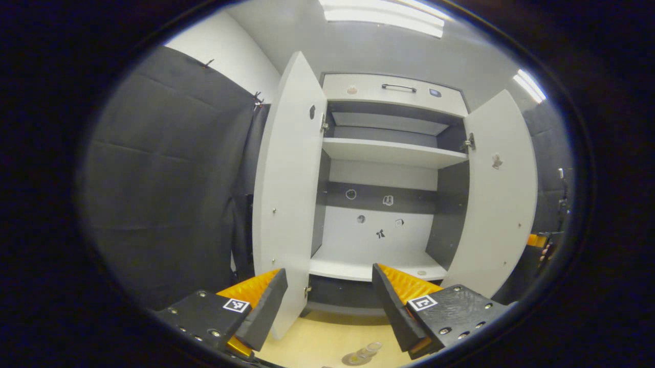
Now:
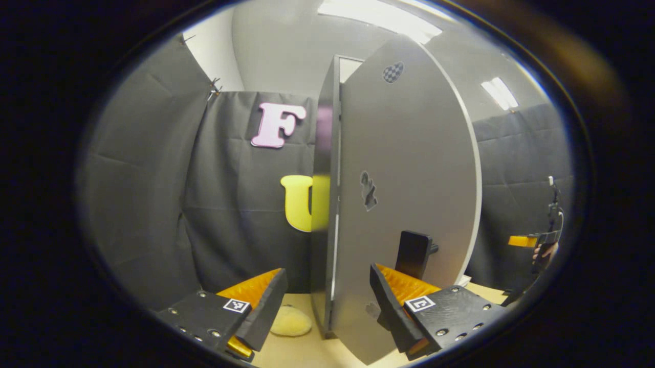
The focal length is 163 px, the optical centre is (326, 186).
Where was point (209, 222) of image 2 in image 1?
[251, 205]
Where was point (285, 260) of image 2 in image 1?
hidden
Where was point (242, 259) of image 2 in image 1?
hidden
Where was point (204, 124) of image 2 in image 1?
[252, 132]
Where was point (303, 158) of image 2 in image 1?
hidden
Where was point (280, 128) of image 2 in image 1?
hidden
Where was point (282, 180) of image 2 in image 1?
hidden
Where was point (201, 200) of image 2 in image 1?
[247, 188]
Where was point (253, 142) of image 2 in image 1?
hidden
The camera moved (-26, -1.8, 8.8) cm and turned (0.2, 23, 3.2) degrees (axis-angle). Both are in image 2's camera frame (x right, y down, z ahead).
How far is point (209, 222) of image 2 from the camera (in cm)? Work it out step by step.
Same point in image 1: (251, 205)
Lens distortion: too large to triangulate
Estimated depth ≈ 63.5 cm
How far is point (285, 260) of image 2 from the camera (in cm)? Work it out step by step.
Same point in image 1: hidden, so can't triangulate
Estimated depth ≈ 75.5 cm
